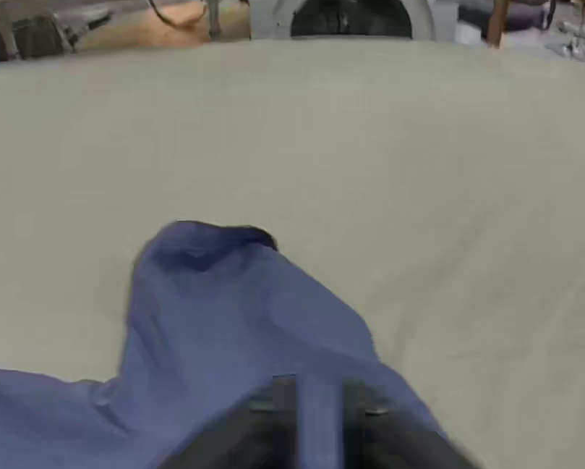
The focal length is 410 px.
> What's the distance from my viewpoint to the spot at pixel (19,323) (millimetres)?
264 millimeters
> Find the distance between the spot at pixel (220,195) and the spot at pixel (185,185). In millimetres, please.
40 millimeters
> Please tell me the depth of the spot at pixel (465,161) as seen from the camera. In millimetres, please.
405 millimeters
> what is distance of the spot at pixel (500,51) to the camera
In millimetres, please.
728 millimeters
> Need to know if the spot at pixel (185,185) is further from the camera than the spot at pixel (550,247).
yes
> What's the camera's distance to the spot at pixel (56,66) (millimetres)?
727 millimeters
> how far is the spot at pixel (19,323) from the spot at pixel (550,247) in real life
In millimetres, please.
429 millimeters
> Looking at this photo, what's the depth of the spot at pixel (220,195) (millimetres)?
374 millimeters
